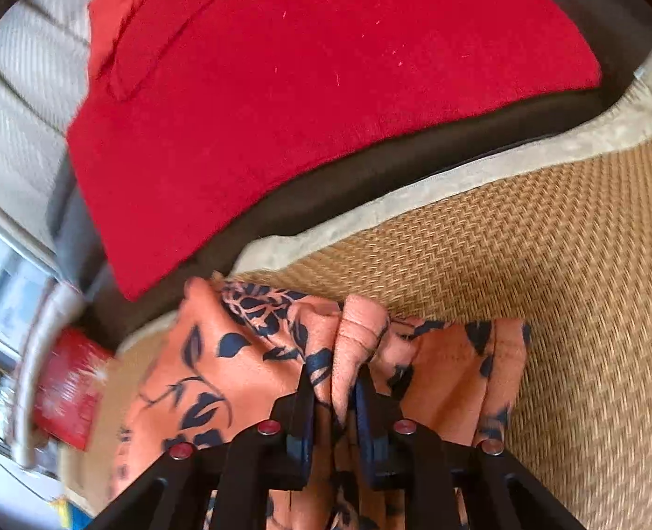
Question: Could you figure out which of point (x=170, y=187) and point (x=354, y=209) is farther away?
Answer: The more distant is point (x=170, y=187).

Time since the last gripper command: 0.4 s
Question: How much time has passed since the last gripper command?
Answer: It has been 0.4 s since the last gripper command.

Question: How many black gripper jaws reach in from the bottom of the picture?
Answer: Two

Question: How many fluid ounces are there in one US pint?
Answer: There are 16 US fluid ounces in one US pint.

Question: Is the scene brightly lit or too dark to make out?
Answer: The scene is brightly lit and easy to make out.

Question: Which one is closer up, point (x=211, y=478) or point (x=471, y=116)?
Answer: Point (x=211, y=478), by the look of it.

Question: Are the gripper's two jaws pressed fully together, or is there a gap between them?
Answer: There's a gap between them

